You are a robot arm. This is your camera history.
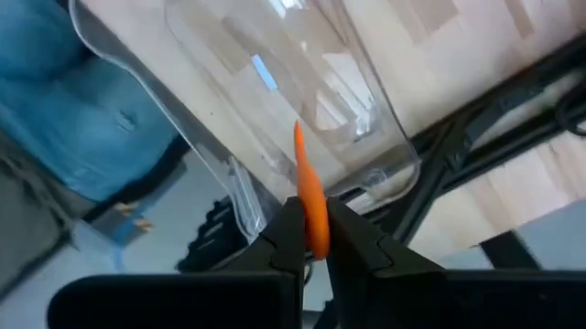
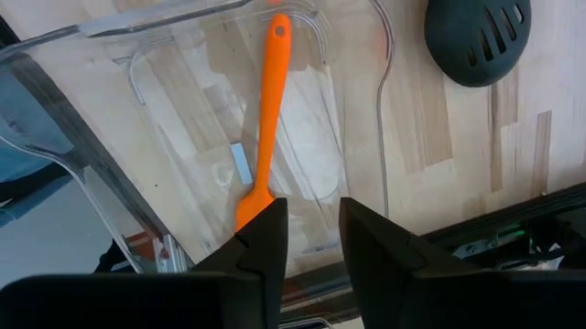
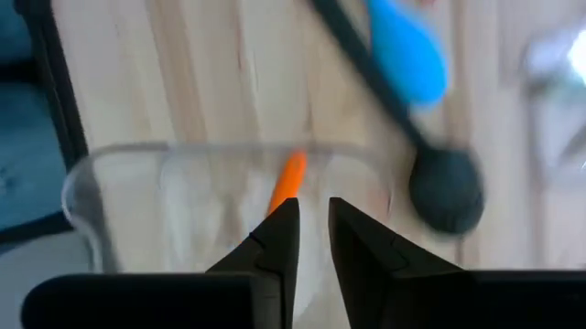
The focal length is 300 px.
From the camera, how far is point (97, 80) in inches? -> approx. 9.2 in
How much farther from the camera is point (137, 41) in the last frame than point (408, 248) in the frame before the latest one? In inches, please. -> 6.5 in
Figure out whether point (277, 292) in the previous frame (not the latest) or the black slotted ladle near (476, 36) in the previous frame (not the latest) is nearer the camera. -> point (277, 292) in the previous frame (not the latest)
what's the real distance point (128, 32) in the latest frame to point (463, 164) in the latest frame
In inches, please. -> approx. 11.5 in
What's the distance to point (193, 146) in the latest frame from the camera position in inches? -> approx. 9.8 in
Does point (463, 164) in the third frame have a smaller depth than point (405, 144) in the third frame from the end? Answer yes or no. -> yes
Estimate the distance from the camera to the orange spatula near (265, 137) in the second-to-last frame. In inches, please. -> approx. 9.6 in
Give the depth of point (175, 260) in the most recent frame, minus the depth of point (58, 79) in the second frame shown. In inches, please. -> 1.9 in
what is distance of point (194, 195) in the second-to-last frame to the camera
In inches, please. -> approx. 10.6 in
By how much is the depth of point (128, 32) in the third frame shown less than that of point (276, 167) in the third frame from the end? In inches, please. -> 5.3 in
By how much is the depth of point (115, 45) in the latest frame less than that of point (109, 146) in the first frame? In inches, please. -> 13.1 in
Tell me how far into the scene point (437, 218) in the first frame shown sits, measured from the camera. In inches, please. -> approx. 14.9 in
